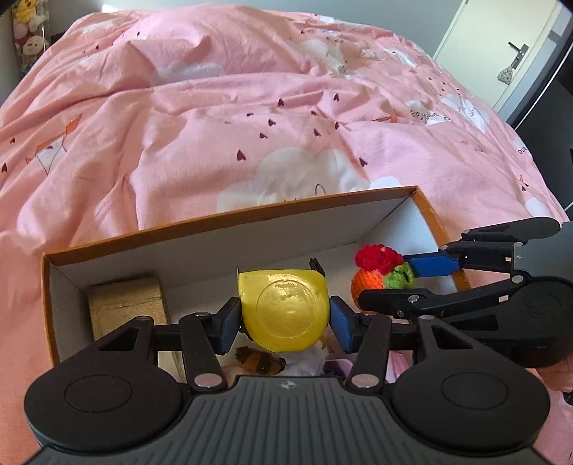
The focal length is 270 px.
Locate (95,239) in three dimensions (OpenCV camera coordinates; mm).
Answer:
(-188, 0, 214)

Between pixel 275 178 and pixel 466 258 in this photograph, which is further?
pixel 275 178

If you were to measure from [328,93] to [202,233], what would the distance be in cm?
35.9

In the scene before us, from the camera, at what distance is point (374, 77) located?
592mm

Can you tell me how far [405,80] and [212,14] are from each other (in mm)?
576

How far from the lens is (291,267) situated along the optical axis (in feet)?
0.903

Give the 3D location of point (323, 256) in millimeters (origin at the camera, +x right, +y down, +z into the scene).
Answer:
(40, 20, 293)

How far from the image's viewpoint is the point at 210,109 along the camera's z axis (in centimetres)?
35.4

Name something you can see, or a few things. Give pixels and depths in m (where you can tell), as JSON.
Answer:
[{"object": "tan block", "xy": [125, 304], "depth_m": 0.160}, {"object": "orange cardboard box", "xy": [229, 220], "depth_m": 0.160}, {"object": "pink duvet", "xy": [250, 118], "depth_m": 0.339}, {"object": "door", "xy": [512, 53]}, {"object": "fruit", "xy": [379, 273], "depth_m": 0.179}, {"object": "yellow tape measure", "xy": [284, 311], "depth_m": 0.135}]

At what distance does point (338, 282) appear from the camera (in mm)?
282

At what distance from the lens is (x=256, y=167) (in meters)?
0.285

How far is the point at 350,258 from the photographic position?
0.301 metres

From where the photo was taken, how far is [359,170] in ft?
1.196

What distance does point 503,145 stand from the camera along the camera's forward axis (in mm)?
604

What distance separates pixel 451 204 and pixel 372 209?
14.5 cm

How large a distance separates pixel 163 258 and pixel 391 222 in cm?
21.9

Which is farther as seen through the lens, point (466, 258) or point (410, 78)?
point (410, 78)
